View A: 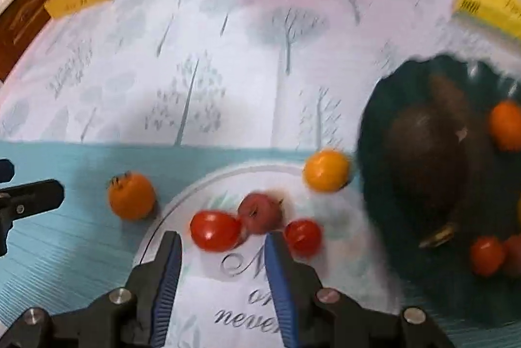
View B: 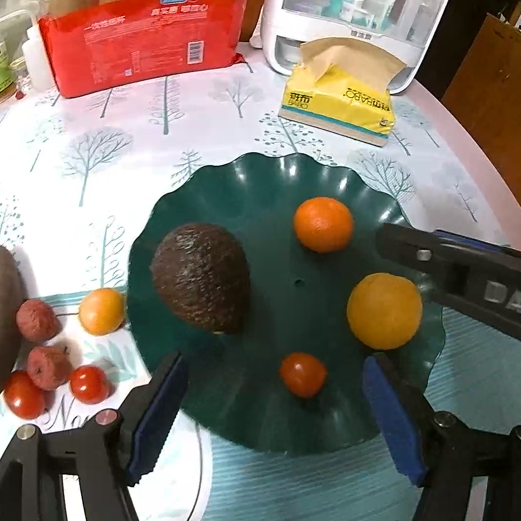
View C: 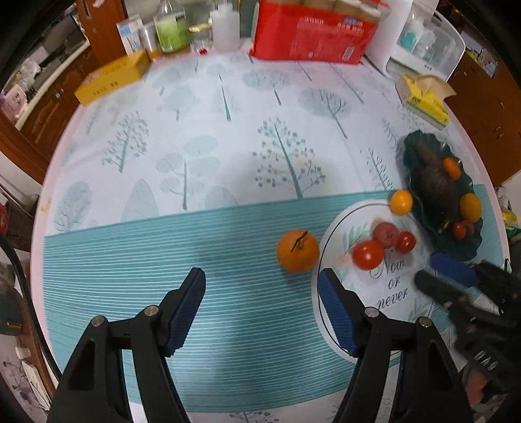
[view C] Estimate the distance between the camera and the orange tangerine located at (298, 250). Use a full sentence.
The camera is 16.6 cm from the orange tangerine located at (298, 250).
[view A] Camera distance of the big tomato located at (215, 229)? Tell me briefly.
I'd say 19.7 cm.
